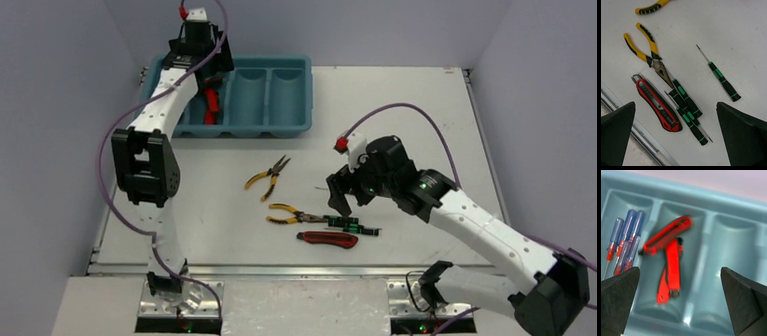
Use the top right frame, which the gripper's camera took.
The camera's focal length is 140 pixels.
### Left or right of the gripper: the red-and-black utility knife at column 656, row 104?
left

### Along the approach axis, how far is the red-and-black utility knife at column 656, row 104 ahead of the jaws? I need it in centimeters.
8.3

